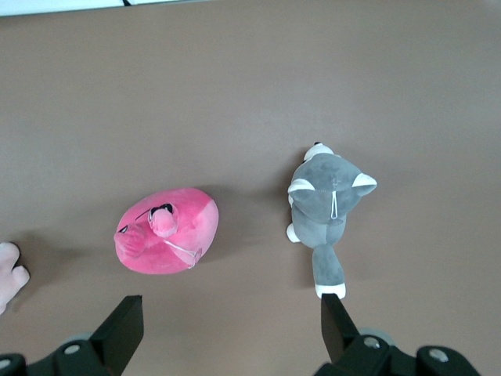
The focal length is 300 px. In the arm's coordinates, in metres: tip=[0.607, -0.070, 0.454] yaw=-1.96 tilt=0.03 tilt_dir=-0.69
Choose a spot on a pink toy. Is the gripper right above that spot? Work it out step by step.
Pink toy: at (164, 234)
Spot straight below the gripper: (243, 198)
Error right in the picture: about -0.110 m
Error up in the picture: about -0.028 m
Picture right, in the arm's axes = (cos(yaw), sin(yaw)) = (cos(-1.96), sin(-1.96)) = (-0.379, -0.925)
Picture up, in the arm's axes = (-sin(yaw), cos(yaw)) = (0.925, -0.379)
Move = error right * picture right + error up * picture up = -0.110 * (-0.379, -0.925) + (-0.028) * (0.925, -0.379) = (0.016, 0.112) m
Goal = tip + move = (0.607, -0.070) + (0.016, 0.112) = (0.623, 0.042) m
Length of the move = sqrt(0.016^2 + 0.112^2) = 0.113 m
Lined up (within 0.02 m)? 0.113 >= 0.02, so no
